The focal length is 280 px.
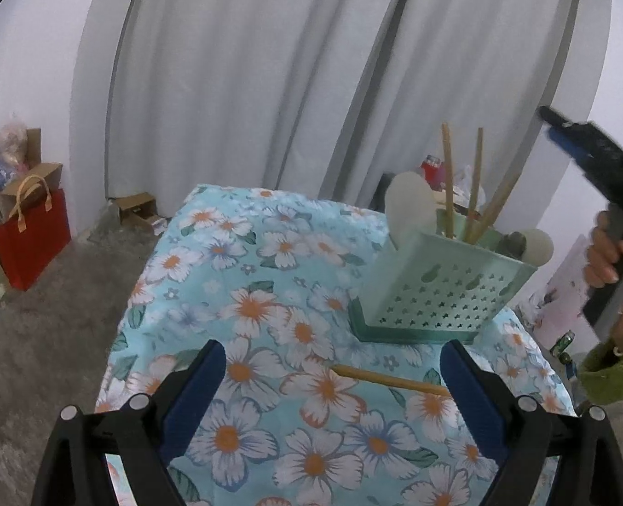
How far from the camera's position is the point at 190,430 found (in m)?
0.070

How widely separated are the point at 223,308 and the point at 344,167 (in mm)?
1060

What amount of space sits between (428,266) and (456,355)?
5.96 inches

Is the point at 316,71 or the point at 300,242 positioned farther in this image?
the point at 316,71

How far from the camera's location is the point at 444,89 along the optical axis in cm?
104.5

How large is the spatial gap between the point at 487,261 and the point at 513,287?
0.262 feet

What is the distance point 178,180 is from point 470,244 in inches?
50.19

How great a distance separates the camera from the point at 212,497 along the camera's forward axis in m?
0.124

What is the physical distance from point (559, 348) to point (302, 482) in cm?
180.2

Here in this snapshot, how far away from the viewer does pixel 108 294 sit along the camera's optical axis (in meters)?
0.786

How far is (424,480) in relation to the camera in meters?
0.163

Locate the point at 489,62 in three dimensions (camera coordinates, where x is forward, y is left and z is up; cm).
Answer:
(92.5, -82.6, 93.6)

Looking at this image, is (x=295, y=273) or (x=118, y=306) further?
(x=118, y=306)

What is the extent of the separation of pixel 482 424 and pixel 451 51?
4.632 ft

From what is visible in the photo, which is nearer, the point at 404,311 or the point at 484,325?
the point at 404,311

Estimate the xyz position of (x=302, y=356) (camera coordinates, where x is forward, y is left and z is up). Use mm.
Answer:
(234, 9, -90)

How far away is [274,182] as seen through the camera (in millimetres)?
1258

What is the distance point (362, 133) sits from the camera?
1.121 m

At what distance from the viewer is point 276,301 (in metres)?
0.279

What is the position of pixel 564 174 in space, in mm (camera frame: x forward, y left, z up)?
(941, -1235, 418)

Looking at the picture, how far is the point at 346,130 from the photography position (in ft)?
3.683

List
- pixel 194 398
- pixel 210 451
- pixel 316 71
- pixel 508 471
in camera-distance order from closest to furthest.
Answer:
pixel 508 471
pixel 194 398
pixel 210 451
pixel 316 71

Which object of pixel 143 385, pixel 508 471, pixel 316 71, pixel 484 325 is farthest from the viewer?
pixel 316 71
